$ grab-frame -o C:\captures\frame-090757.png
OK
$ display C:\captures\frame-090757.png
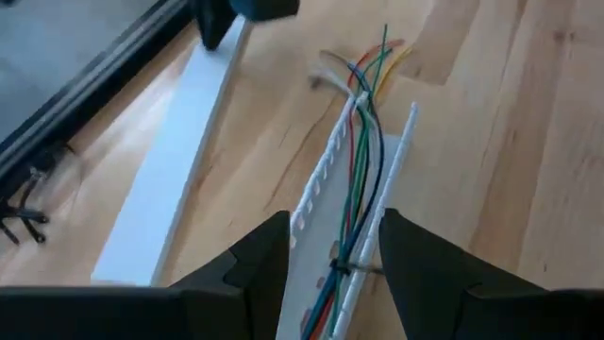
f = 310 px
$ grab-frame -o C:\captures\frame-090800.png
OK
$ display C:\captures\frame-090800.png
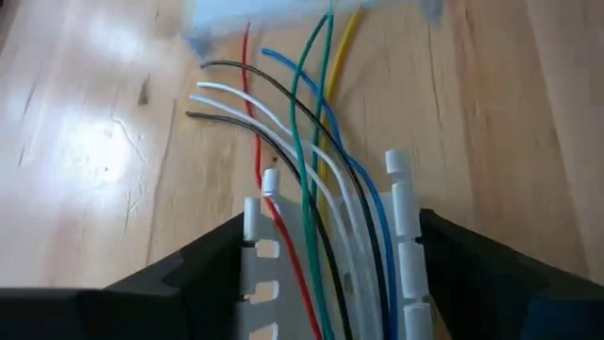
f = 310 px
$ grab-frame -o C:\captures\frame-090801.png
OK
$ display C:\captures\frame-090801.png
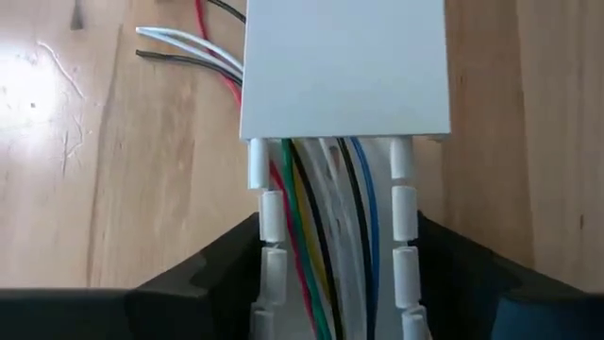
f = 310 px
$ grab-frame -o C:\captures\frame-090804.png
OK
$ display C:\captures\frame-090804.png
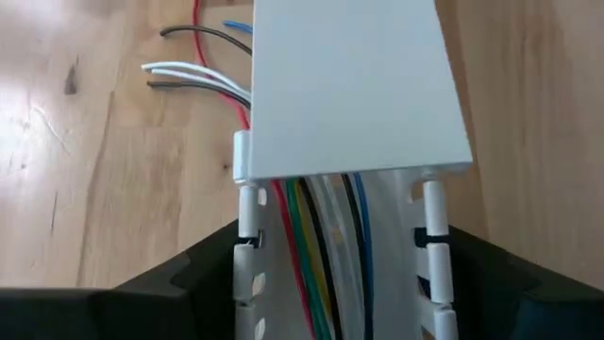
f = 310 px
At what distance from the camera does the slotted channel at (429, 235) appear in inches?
3.2
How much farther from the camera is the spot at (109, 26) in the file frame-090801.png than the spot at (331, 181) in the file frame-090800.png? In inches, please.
0.9
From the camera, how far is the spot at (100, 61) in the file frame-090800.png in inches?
8.5
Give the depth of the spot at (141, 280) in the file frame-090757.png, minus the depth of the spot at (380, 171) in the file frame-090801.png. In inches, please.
4.2
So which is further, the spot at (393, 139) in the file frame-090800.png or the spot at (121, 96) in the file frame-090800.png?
spot at (121, 96) in the file frame-090800.png
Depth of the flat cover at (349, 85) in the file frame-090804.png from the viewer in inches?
3.4
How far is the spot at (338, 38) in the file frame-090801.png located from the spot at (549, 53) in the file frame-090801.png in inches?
4.0
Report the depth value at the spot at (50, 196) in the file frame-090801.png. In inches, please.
5.7
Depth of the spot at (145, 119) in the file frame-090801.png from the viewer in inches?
5.7
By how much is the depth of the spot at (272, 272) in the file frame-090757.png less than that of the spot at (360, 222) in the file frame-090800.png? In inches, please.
1.8
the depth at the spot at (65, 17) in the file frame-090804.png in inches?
7.2
